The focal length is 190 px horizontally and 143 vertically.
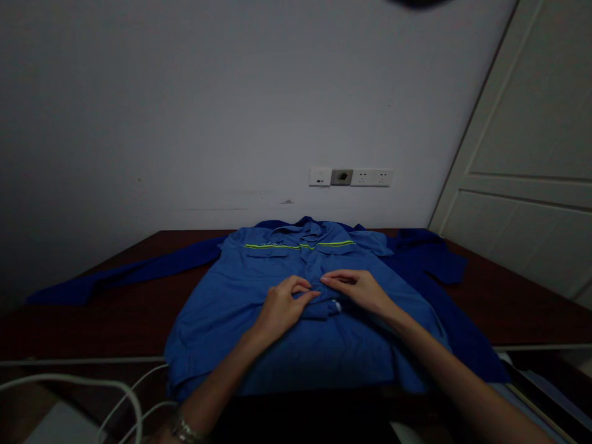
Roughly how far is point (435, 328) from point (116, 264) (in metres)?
0.849

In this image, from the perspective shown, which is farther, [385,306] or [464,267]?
[464,267]

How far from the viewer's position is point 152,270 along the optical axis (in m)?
0.506

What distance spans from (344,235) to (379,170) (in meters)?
0.381

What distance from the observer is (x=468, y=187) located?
0.694 m

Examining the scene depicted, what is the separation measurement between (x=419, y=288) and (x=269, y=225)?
0.560 metres

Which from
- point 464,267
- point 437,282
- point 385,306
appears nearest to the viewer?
point 385,306

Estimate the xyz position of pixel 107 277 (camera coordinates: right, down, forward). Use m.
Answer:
(-0.462, 0.179, 0.468)

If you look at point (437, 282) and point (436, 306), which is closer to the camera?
point (436, 306)

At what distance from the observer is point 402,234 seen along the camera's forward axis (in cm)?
70.2

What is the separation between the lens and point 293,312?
28.5 cm

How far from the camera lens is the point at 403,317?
0.271m

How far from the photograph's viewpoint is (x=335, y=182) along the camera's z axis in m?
0.772

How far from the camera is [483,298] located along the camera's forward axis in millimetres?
446

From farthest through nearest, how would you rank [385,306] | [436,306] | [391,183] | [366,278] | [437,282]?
[391,183], [437,282], [436,306], [366,278], [385,306]

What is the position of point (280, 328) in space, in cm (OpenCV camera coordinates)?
(-2.2, 19.3, 26.6)

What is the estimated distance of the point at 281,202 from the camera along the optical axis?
80.6cm

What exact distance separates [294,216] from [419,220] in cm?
57.1

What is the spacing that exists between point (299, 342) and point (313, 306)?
7.7 centimetres

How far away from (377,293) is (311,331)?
0.154 metres

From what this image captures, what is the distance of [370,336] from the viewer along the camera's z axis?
1.113ft

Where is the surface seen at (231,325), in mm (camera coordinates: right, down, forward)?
(-115, 241, 340)
